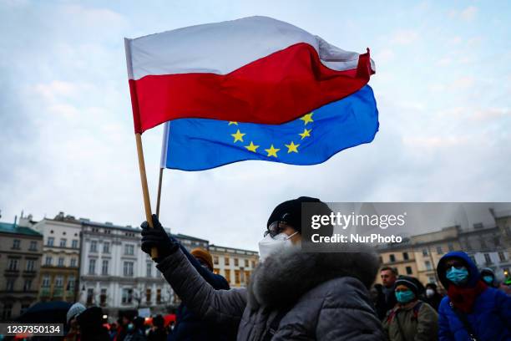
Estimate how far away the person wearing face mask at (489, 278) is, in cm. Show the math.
Endpoints: (485, 268), (491, 287)
True size ≈ 26.5 cm
Size in the image = √((491 − 485)² + (287 − 268)²) = 20 px
Focal length ≈ 350 px
Depth = focal length × true size / size in the image = 350 × 26.5 / 20 = 463.8 cm
